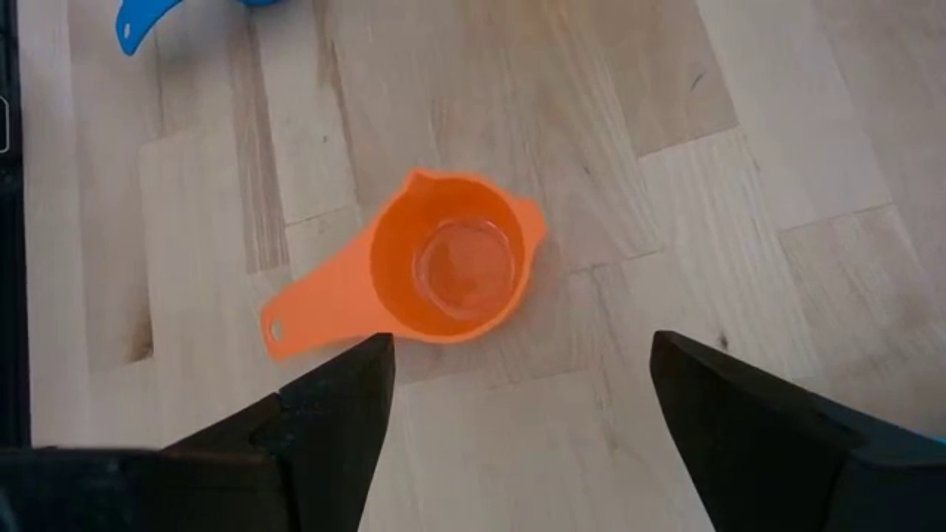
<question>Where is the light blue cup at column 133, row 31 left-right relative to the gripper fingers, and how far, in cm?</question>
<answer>21 to the left</answer>
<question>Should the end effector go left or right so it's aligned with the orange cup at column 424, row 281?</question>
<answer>left</answer>
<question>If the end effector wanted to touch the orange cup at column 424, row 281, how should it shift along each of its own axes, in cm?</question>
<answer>4 to the left / 3 down / 12 forward</answer>
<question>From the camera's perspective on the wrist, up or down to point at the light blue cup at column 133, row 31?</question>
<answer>up</answer>
